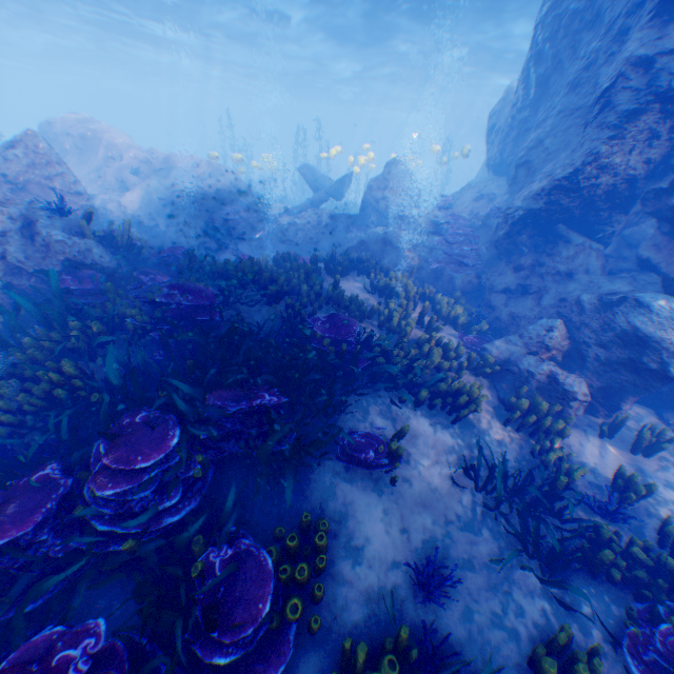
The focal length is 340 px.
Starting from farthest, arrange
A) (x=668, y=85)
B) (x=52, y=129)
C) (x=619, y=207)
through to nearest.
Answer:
(x=52, y=129)
(x=619, y=207)
(x=668, y=85)

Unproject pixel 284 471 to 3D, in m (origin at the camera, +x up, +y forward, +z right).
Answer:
(-1.85, 4.64, -0.72)

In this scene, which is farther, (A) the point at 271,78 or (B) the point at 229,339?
(A) the point at 271,78

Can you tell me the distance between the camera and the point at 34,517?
3.66 metres

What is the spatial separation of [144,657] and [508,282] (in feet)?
34.6

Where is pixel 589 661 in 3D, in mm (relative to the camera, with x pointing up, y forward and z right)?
(-3510, 3641, 2725)

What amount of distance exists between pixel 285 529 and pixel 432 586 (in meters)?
1.99

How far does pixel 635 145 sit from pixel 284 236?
11808mm

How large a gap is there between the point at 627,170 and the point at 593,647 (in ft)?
28.5

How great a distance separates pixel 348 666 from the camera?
3.58m

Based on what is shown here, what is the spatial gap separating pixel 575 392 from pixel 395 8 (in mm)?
23470

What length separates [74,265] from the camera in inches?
280

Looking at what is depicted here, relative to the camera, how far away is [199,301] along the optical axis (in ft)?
20.0

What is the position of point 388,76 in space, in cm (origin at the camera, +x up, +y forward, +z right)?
(2625, 3394, 514)

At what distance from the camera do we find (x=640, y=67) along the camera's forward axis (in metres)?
6.59

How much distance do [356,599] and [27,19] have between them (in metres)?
46.2

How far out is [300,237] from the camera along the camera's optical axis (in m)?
15.3

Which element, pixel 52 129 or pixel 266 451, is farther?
pixel 52 129

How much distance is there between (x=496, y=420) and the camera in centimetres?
711

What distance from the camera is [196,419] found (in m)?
5.11

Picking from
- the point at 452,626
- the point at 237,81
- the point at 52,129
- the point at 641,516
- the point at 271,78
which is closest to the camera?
the point at 452,626

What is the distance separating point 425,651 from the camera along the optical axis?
385 centimetres

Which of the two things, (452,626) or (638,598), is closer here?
(452,626)
